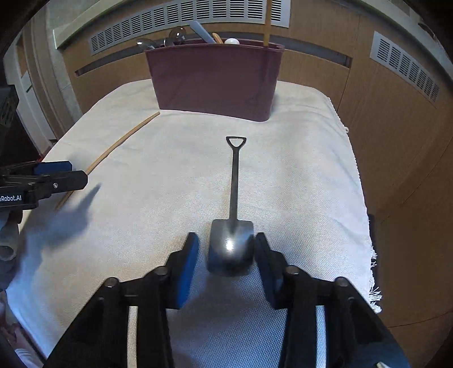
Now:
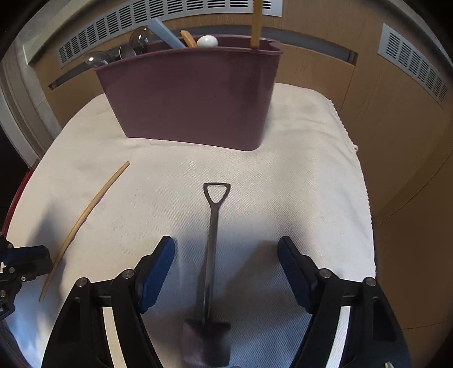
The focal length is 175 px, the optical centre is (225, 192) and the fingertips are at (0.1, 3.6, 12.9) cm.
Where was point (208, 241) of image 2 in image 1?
[230, 169]
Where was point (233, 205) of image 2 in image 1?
[248, 151]
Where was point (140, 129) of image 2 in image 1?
[174, 102]
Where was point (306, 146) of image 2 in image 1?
[304, 120]
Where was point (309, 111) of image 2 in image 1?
[309, 101]
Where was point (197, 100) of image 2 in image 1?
[223, 80]
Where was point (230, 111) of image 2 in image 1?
[247, 89]
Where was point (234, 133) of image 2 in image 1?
[249, 106]
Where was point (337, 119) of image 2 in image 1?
[332, 109]
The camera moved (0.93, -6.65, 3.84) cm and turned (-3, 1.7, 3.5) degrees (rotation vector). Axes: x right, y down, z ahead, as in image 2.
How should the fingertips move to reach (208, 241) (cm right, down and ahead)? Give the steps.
Match in image 1: (230, 169)
Lens distortion: small
With the camera's turn undone = (230, 169) rotated by (3, -1.7, -3.5) degrees = (223, 160)
Disparity in y = 160 - 241 = -81 px
Pixels from centre = 160 - 192 = -32 px
Depth = (focal length * move down - pixels from centre * move ahead) / disparity = (175 * (-6.65) - (-32) * 3.84) / (-81) = (-1163.75 - (-122.88)) / (-81) = -1040.87 / (-81) = 12.9 cm
Right of the camera = (x - centre x) * depth / focal length = (208 - 225) * 12.9 / 175 = -1.3 cm
Down from the camera = (y - centre y) * depth / focal length = (241 - 192) * 12.9 / 175 = 3.6 cm
From the fingertips = (right, down, depth) - fingertips = (-1.3, 3.6, 12.9) - (0.1, 3.6, 12.9) = (-1.4, 0.0, 0.0) cm
Between the fingers? yes
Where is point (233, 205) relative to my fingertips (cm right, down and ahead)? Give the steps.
Match in image 1: (248, 151)
Lens distortion: small
With the camera's turn undone = (248, 151) rotated by (3, -1.7, -3.5) degrees = (240, 140)
Disparity in y = 140 - 205 = -65 px
Pixels from centre = 140 - 192 = -52 px
Depth = (focal length * move down - pixels from centre * move ahead) / disparity = (175 * (-6.65) - (-52) * 3.84) / (-65) = (-1163.75 - (-199.68)) / (-65) = -964.07 / (-65) = 14.8 cm
Right of the camera = (x - centre x) * depth / focal length = (233 - 225) * 14.8 / 175 = 0.7 cm
Down from the camera = (y - centre y) * depth / focal length = (205 - 192) * 14.8 / 175 = 1.1 cm
From the fingertips = (right, down, depth) - fingertips = (0.7, 1.1, 14.8) - (0.1, 3.6, 12.9) = (0.6, -2.5, 1.9) cm
Between the fingers? no
